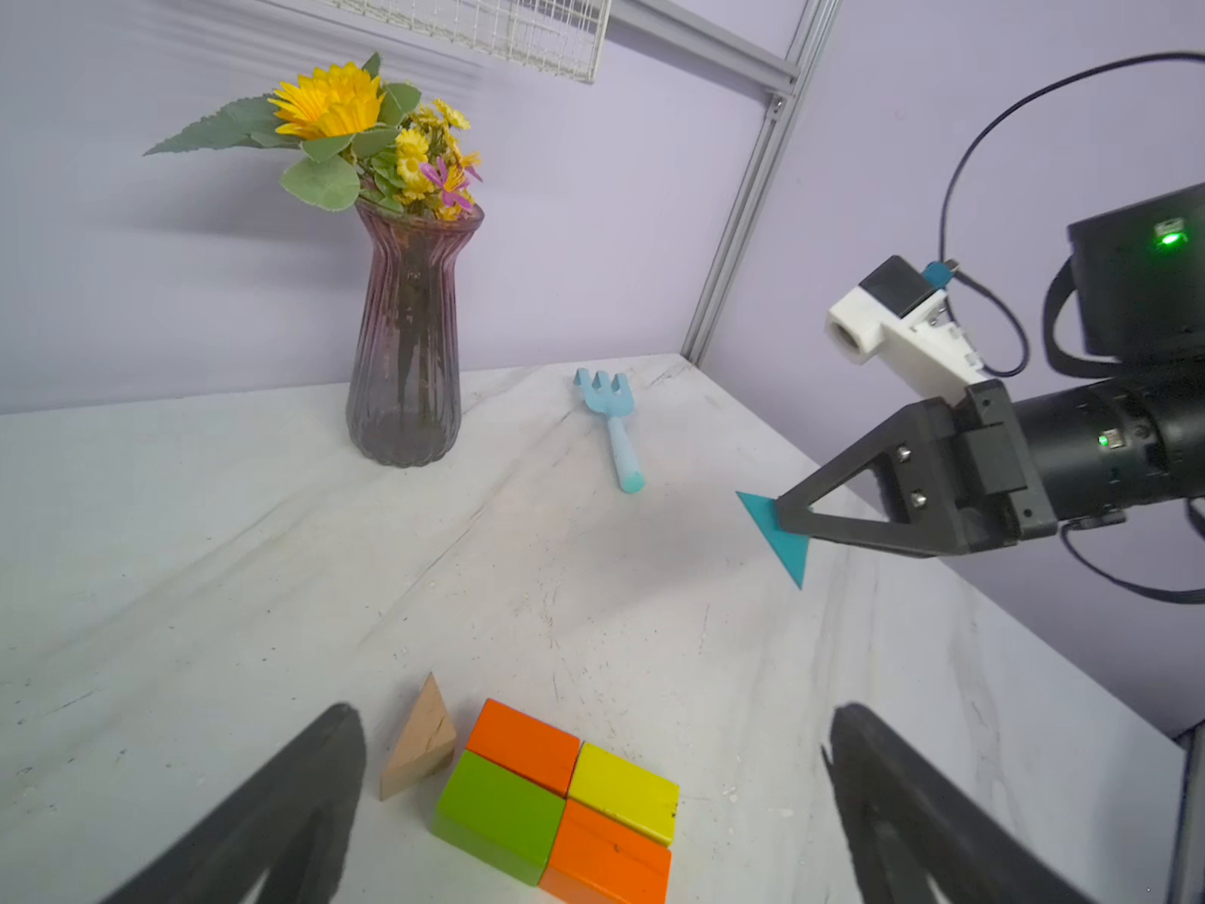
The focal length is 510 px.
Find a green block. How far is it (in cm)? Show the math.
Pixel: (497, 814)
Edges: (444, 790), (552, 845)
Span in the image = √((552 − 444)² + (845 − 790)²) = 121 px
True span ≈ 6.0 cm
Distance = focal length × true span / span in the image = 510 × 6.0 / 121 = 25.3 cm
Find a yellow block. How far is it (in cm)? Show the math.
Pixel: (612, 786)
Edges: (575, 767), (674, 817)
Span in the image = √((674 − 575)² + (817 − 767)²) = 111 px
True span ≈ 5.9 cm
Distance = focal length × true span / span in the image = 510 × 5.9 / 111 = 27.1 cm
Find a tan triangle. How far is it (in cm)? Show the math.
Pixel: (422, 755)
Edges: (401, 734), (452, 758)
Span in the image = √((452 − 401)² + (758 − 734)²) = 56 px
True span ≈ 3.1 cm
Distance = focal length × true span / span in the image = 510 × 3.1 / 56 = 28.2 cm
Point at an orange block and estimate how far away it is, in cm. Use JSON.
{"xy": [608, 864], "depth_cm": 25.3}
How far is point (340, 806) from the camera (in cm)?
8.8
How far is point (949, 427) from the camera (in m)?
0.235
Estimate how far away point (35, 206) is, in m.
0.370
